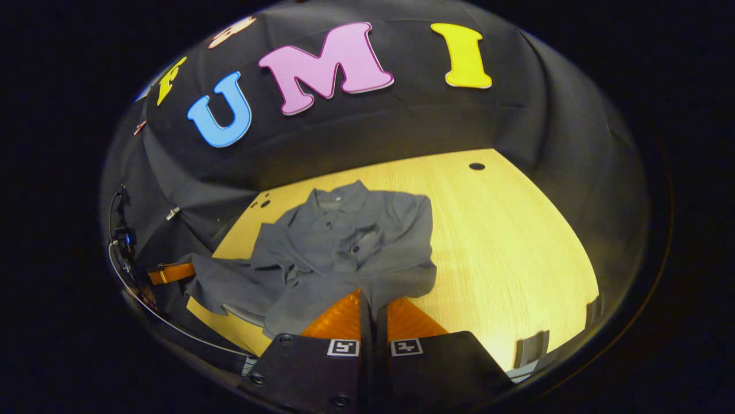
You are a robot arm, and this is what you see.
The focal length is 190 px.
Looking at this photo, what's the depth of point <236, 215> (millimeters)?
816 mm or so.
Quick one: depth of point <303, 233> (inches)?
18.3 in.
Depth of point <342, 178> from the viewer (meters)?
Roughly 0.683 m from the viewpoint.
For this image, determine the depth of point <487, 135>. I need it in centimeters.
Roughly 53.2 cm.
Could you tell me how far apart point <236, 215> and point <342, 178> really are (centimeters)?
They're about 65.6 cm apart.
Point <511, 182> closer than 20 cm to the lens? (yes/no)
No.
